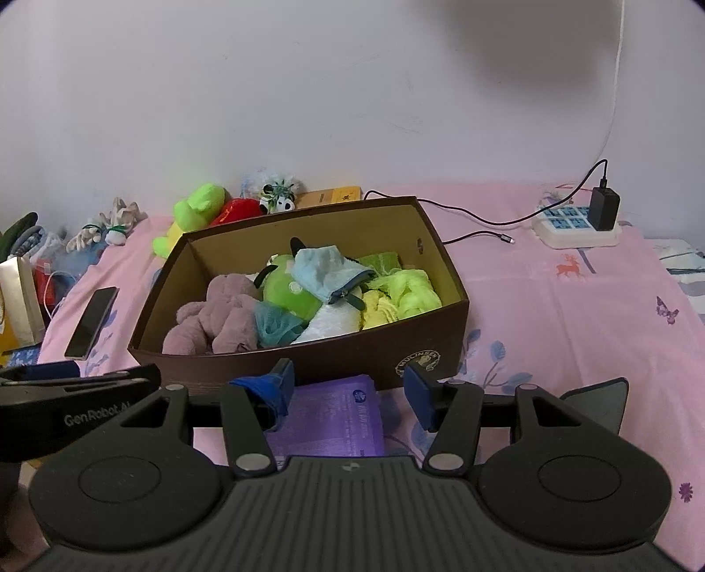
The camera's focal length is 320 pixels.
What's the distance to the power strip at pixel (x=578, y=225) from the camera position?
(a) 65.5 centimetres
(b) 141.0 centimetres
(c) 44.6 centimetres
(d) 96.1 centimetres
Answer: (c) 44.6 centimetres
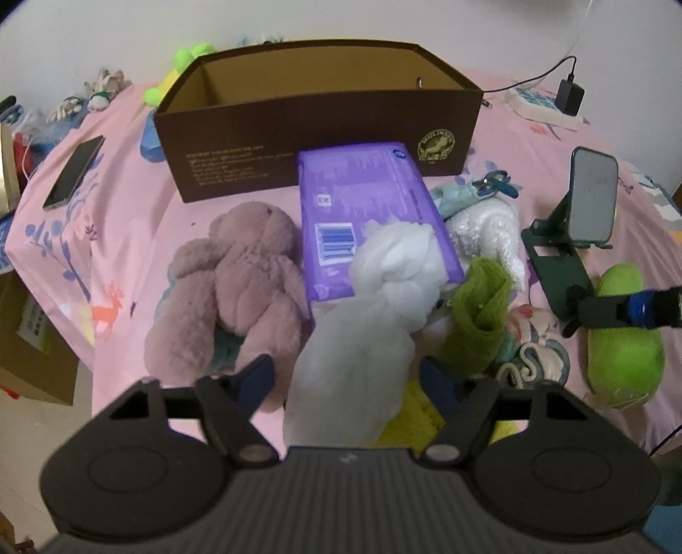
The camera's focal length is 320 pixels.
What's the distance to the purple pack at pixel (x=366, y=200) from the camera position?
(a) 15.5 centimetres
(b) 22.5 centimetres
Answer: (b) 22.5 centimetres
